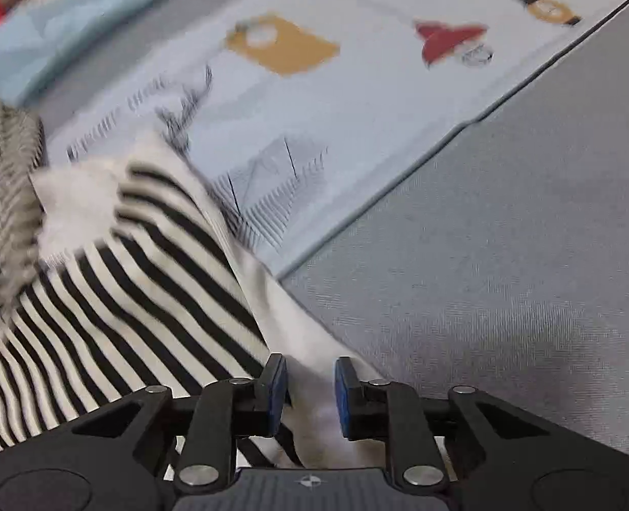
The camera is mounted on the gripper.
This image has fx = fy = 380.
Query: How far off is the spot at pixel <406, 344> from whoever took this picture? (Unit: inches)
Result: The camera is 6.5 in from the spot at pixel <406, 344>.
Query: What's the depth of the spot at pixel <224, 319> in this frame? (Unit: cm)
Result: About 17.8 cm.
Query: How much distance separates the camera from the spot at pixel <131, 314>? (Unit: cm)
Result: It's 19.2 cm away.
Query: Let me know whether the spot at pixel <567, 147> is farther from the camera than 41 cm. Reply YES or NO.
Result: NO
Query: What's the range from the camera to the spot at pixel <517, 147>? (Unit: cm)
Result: Its depth is about 19.4 cm.
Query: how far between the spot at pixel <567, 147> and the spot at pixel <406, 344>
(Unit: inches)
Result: It's about 6.1 in.
